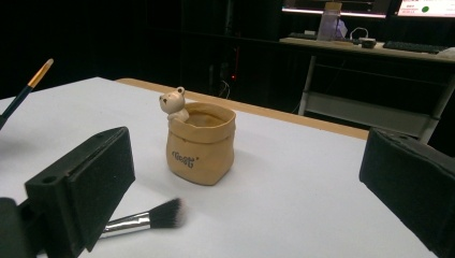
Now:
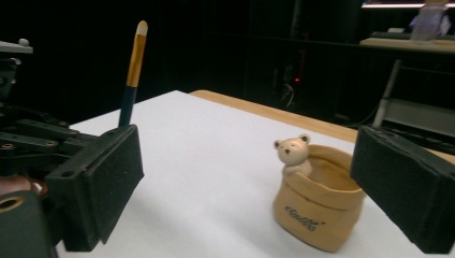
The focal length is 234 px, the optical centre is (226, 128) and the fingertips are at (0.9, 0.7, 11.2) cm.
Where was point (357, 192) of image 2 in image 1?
[217, 127]
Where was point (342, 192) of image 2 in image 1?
[206, 128]
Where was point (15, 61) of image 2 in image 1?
out of view
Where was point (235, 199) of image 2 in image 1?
[137, 158]
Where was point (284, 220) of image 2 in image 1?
[173, 165]
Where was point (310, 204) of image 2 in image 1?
[187, 144]
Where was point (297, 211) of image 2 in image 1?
[179, 152]
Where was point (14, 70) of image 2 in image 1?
out of view
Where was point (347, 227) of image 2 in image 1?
[218, 161]
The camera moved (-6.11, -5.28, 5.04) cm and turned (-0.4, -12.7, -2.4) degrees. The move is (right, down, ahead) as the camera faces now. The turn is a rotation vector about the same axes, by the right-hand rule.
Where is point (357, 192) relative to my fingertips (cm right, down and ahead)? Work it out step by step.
Same point in image 1: (217, 127)
Lens distortion: small
Corrected for the turn = (217, 127) rotated by (0.4, 12.7, 2.4) degrees = (269, 126)
Shift in x = 269 - 357 = -88 px
Pixels from centre = 269 - 226 = 43 px
Depth = (focal length × move right - pixels from centre × move ahead) / shift = (234 × (-6.11) - 43 × 5.04) / (-88) = (-1429.74 - 216.72) / (-88) = -1646.46 / (-88) = 18.7 cm
Right of the camera = (x - centre x) × depth / focal length = (357 - 226) × 18.7 / 234 = 10.5 cm
Down from the camera = (y - centre y) × depth / focal length = (192 - 128) × 18.7 / 234 = 5.1 cm
Offset = (right, down, depth) - fingertips = (10.5, 5.1, 18.7) - (0.9, 0.7, 11.2) = (9.6, 4.4, 7.5) cm
Would the fingertips close on that exact spot? no
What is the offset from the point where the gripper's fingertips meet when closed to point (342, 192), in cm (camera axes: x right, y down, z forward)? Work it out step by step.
Same point in image 1: (206, 128)
Lens distortion: small
Corrected for the turn = (206, 128) rotated by (0.4, 12.7, 2.4) degrees = (258, 127)
Shift in x = 258 - 342 = -84 px
Pixels from centre = 258 - 226 = 32 px
Depth = (focal length × move right - pixels from centre × move ahead) / shift = (234 × (-6.11) - 32 × 5.04) / (-84) = (-1429.74 - 161.28) / (-84) = -1591.02 / (-84) = 18.9 cm
Right of the camera = (x - centre x) × depth / focal length = (342 - 226) × 18.9 / 234 = 9.4 cm
Down from the camera = (y - centre y) × depth / focal length = (192 - 128) × 18.9 / 234 = 5.2 cm
Offset = (right, down, depth) - fingertips = (9.4, 5.2, 18.9) - (0.9, 0.7, 11.2) = (8.5, 4.5, 7.7) cm
Would the fingertips close on that exact spot? no
